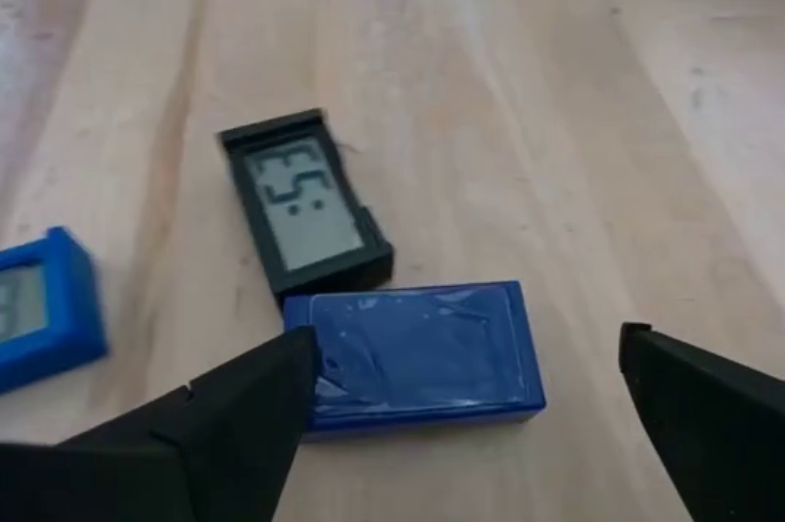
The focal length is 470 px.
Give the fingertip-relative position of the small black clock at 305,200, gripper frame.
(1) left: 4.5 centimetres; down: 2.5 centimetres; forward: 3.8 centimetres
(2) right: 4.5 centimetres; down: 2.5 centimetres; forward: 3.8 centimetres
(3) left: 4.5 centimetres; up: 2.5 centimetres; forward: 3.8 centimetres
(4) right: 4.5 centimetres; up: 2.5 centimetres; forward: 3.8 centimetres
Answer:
3
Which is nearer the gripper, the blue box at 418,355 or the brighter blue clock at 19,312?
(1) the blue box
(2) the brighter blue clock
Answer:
1
